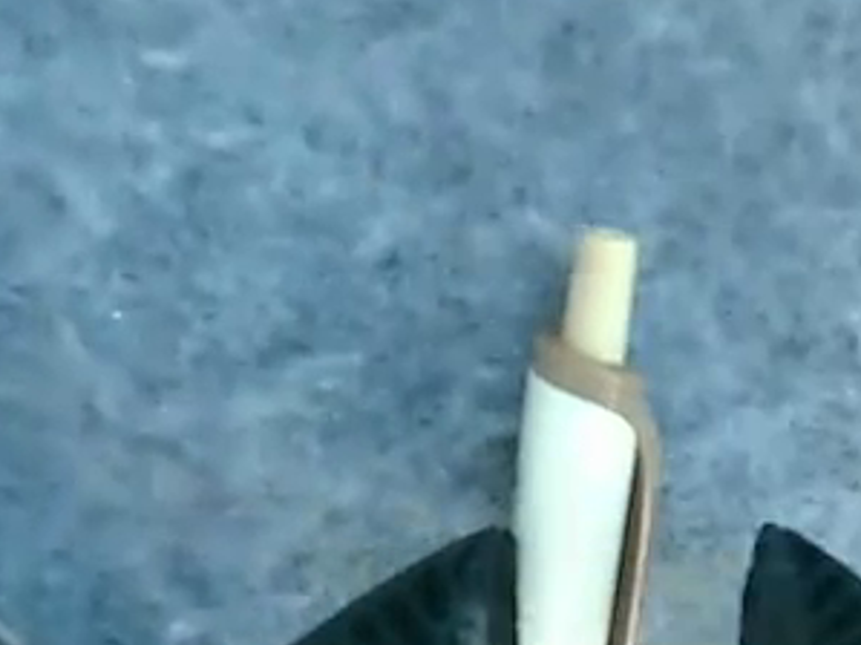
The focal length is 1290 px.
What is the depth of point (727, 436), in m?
0.126
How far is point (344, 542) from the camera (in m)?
0.128
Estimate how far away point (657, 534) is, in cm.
12.8
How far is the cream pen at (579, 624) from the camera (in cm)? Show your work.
Actual size ≈ 1.1 cm
Opposite edges: (517, 617), (635, 631)
Apparent size = √((635 - 517)² + (631 - 617)²) = 119 px
Distance from the camera = focal length · actual size / apparent size = 1290 · 1.1 / 119 = 11.9 cm
